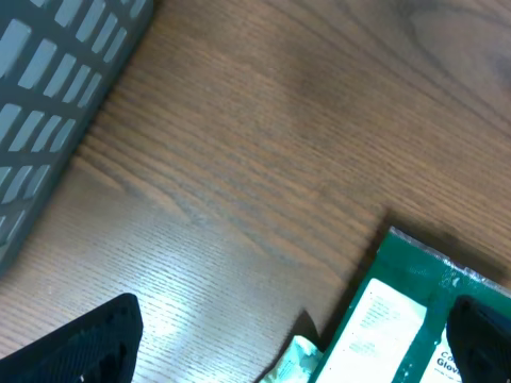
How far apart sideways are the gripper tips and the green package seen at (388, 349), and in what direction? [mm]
77 right
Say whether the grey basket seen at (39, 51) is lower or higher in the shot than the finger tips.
higher
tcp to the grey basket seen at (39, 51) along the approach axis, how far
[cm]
10.9
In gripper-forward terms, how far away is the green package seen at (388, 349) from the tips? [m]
0.120
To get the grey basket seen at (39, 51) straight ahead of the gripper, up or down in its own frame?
up
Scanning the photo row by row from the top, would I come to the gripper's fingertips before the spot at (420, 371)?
yes
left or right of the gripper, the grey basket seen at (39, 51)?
left
